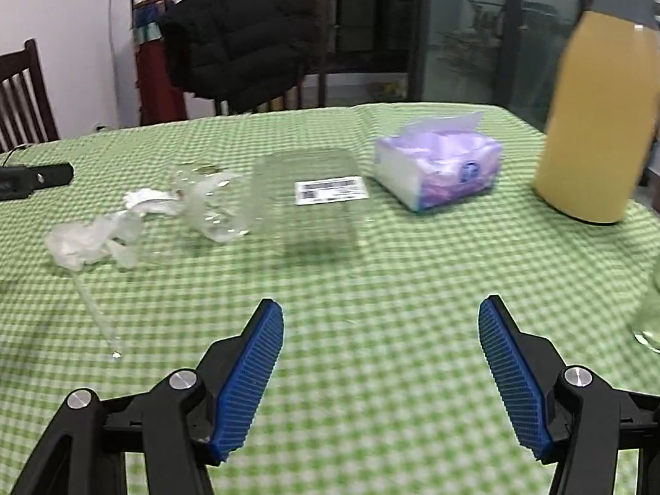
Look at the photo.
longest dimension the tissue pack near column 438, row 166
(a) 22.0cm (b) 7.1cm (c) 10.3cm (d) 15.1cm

d

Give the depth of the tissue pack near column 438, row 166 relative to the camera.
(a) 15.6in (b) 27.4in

a

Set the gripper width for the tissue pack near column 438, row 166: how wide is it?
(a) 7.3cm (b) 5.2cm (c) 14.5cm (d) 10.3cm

d

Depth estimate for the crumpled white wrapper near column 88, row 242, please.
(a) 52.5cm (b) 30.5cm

b

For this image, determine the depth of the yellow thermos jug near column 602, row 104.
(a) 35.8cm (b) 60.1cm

a

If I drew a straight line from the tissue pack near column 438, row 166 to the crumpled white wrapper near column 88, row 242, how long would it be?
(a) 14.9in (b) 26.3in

a

